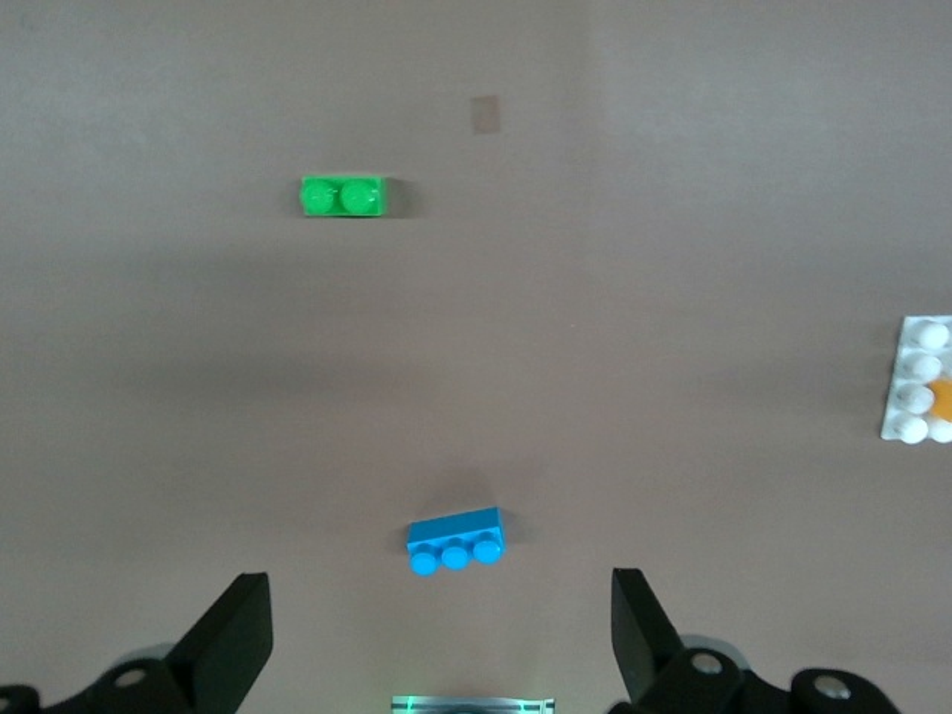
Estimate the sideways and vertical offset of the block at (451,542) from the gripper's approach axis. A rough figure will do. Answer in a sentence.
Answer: The alignment correction needed for the block at (451,542) in the gripper's own frame is 1 inch left and 6 inches down.
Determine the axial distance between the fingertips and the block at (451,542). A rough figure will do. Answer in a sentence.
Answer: Only counting the approach direction, the block at (451,542) is forward of the fingertip plane by 16 inches.
